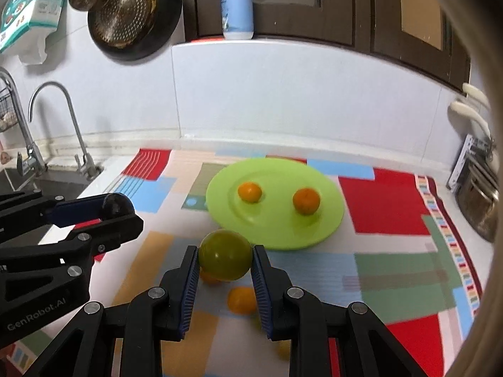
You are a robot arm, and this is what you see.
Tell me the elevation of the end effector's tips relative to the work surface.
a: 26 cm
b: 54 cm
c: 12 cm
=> c: 12 cm
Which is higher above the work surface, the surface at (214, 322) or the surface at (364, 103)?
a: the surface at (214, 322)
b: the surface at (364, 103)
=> b: the surface at (364, 103)
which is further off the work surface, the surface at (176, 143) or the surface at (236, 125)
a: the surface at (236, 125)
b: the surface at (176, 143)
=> a: the surface at (236, 125)
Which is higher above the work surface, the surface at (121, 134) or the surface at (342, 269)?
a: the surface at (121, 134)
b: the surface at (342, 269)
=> a: the surface at (121, 134)
